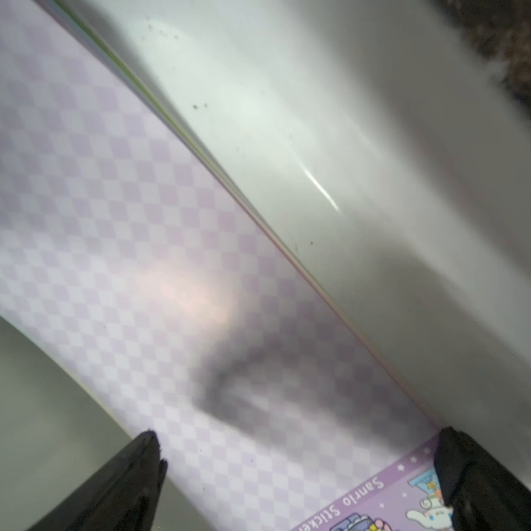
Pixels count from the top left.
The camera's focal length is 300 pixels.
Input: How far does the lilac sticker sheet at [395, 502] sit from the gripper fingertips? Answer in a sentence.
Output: Measured at the fingertips, my distance to the lilac sticker sheet at [395, 502] is 4.8 cm.
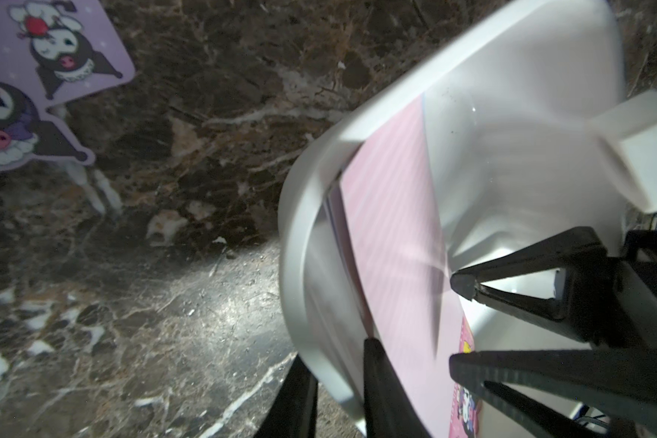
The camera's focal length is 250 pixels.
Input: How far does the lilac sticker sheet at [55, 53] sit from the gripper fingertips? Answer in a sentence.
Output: Measured at the fingertips, my distance to the lilac sticker sheet at [55, 53] is 13.7 cm.
